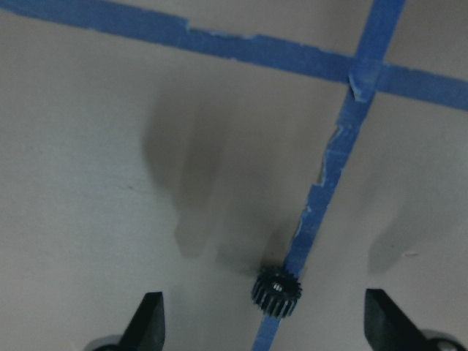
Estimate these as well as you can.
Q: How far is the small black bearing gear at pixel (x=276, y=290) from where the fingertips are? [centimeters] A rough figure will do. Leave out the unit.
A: 1
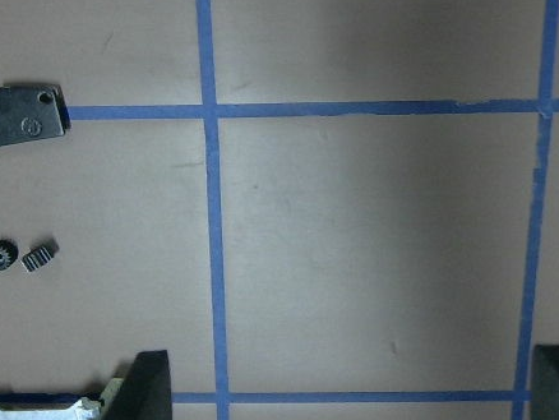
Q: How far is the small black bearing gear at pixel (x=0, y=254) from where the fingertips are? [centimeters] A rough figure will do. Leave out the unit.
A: 38
